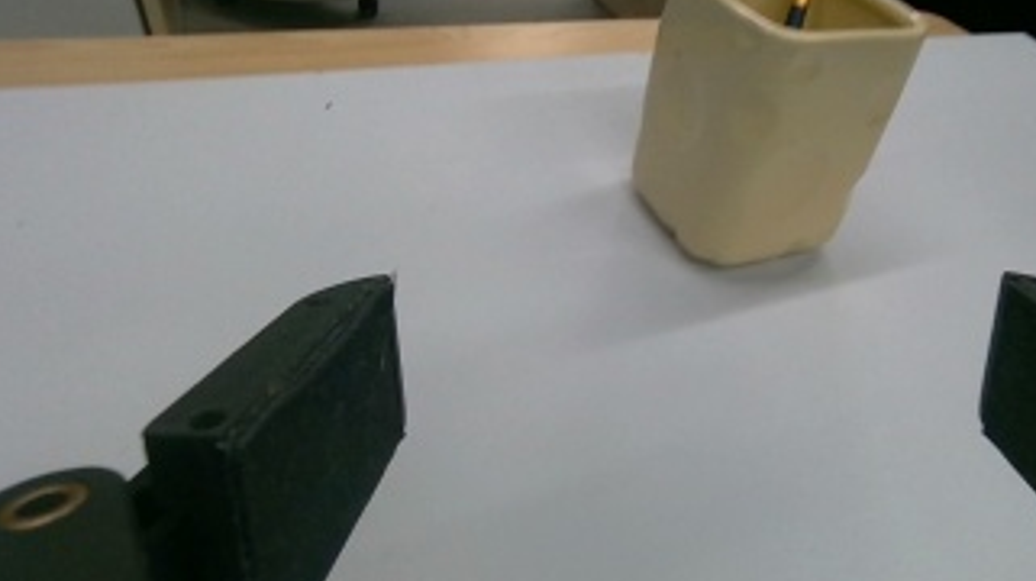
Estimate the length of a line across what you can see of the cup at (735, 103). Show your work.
Actual size ≈ 9.3 cm
Edges: (651, 82), (876, 138)
Size in the image = √((876 - 651)² + (138 - 82)²) = 232 px
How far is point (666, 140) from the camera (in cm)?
29.3
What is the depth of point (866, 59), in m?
0.25
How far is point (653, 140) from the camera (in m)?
0.30
